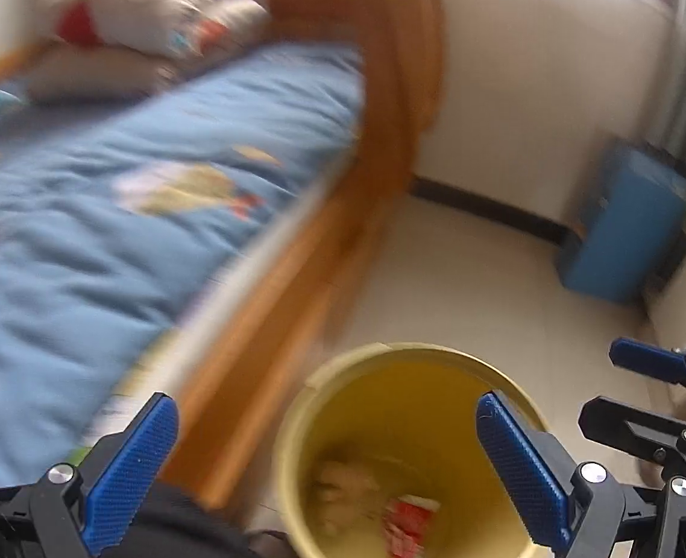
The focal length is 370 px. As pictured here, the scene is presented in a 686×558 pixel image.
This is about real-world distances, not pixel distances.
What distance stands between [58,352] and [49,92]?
2.807 feet

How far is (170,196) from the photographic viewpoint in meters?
0.335

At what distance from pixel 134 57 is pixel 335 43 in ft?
1.655

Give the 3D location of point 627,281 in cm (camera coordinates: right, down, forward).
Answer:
(85.8, -0.2, 87.7)

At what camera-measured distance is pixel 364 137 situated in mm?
538

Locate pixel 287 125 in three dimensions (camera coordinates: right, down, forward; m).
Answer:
(-0.074, -0.210, 0.474)

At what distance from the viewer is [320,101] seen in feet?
1.763

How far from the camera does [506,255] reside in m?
1.036

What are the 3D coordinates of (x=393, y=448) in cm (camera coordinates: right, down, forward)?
(7.8, 25.3, 51.3)

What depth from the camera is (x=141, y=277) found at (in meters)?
0.260

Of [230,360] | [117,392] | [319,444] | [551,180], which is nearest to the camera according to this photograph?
[117,392]

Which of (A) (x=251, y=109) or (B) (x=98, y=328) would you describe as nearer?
(B) (x=98, y=328)

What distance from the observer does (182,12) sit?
1.784ft

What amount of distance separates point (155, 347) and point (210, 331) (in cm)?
5.0

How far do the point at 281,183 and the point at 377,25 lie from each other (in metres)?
0.272

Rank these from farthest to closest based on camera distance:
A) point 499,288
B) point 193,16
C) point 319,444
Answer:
point 499,288, point 193,16, point 319,444

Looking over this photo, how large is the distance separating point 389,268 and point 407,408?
19.89 inches

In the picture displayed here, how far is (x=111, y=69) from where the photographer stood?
56.4cm

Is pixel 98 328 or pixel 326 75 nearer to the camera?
pixel 98 328

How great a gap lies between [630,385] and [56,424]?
42.60 inches

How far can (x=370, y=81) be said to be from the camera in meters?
0.478

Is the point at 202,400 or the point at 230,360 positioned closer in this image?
the point at 202,400

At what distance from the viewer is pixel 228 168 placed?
0.386 m
